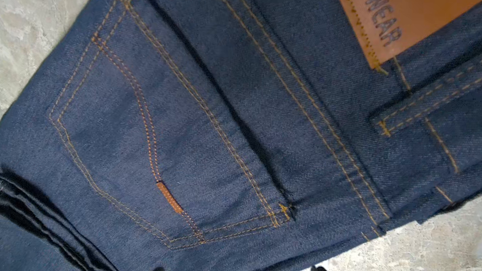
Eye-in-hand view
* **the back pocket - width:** 16 cm.
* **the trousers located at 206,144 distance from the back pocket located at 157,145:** 4 cm.
